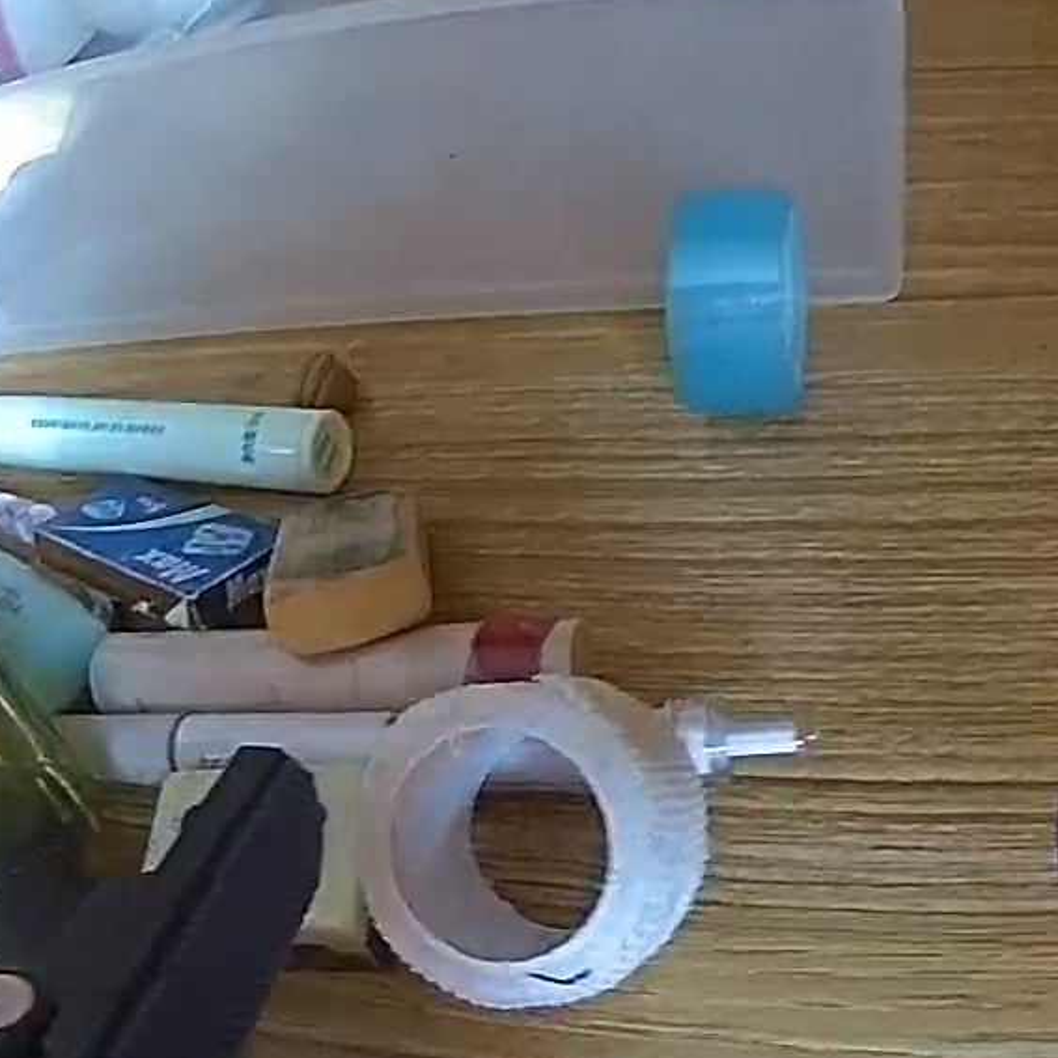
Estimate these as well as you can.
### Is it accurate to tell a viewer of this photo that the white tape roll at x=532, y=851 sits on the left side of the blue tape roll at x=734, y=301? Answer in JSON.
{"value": "yes"}

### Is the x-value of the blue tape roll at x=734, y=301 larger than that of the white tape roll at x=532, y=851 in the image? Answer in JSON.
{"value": "yes"}

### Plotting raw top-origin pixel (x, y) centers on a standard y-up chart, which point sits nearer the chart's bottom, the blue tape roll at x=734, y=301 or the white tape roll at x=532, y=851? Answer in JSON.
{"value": "the blue tape roll"}

